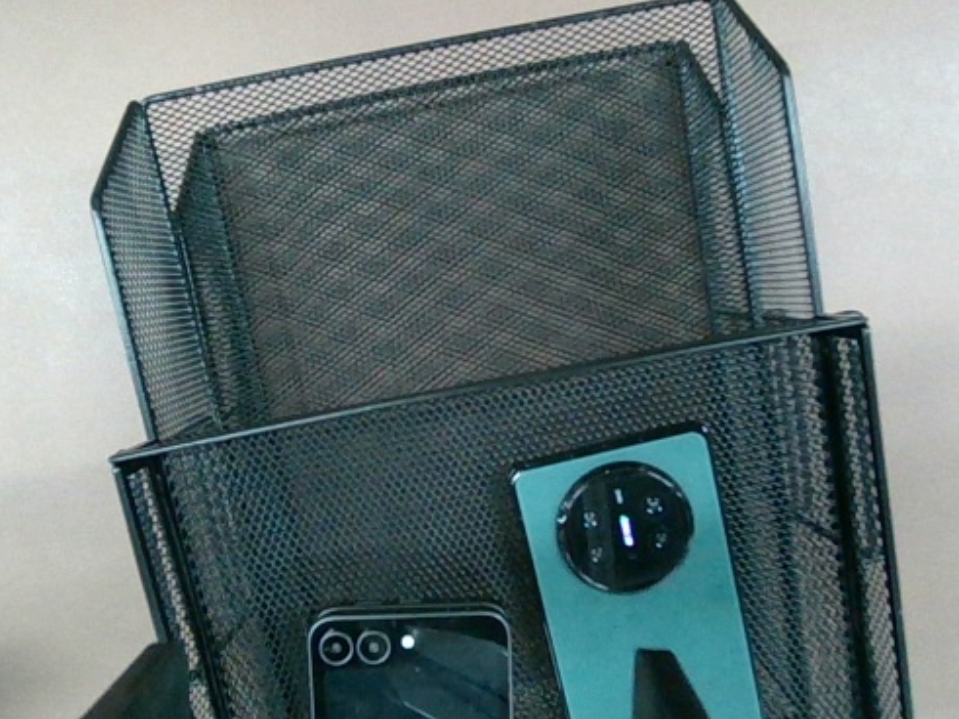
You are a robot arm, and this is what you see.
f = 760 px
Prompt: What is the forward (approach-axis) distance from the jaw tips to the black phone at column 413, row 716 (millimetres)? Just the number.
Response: 105

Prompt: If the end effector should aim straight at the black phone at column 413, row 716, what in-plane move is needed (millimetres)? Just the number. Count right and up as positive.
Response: [-8, -72]

